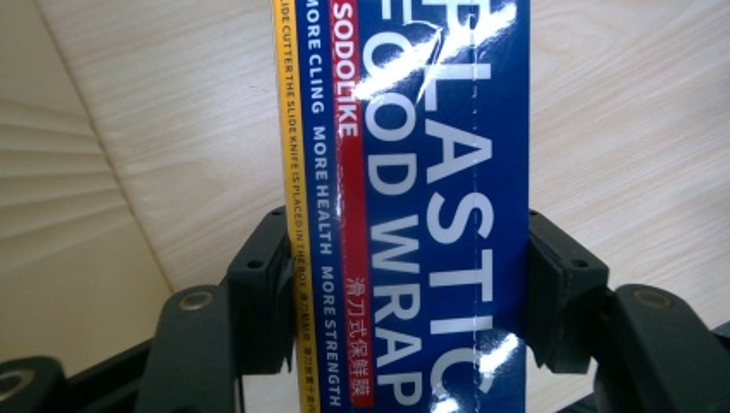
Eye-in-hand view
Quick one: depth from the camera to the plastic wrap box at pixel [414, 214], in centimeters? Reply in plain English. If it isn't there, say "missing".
8.3 centimetres.

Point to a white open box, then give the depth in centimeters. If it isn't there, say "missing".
missing

